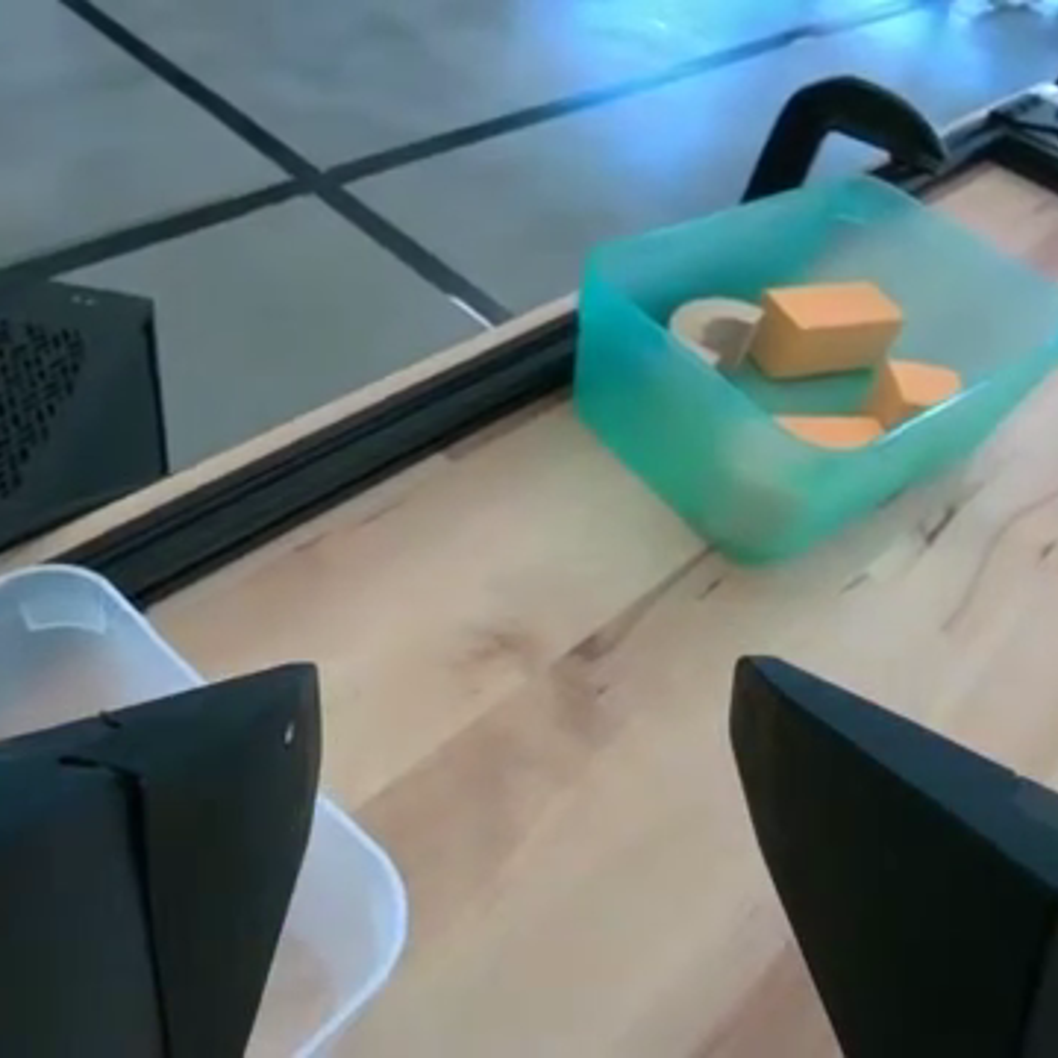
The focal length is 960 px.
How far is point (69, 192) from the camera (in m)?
1.95
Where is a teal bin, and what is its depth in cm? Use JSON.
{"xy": [762, 489], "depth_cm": 32.0}
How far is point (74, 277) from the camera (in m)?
1.77
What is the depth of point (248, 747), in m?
0.08
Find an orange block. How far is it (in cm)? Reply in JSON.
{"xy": [833, 321], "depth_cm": 41.5}
